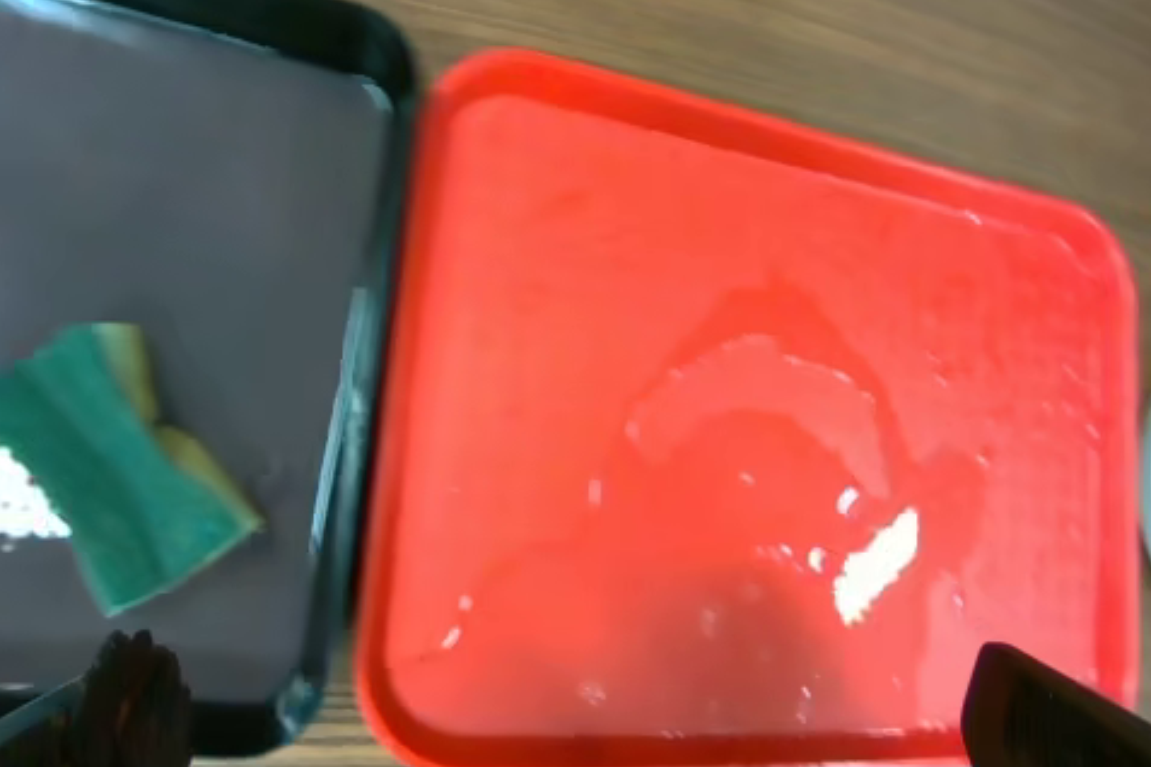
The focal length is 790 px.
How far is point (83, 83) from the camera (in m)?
0.288
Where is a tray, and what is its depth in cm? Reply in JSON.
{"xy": [770, 432], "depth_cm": 37.0}
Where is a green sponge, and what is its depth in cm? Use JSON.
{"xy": [119, 457], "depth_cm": 25.8}
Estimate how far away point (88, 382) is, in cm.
25.5
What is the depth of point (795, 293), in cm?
38.2
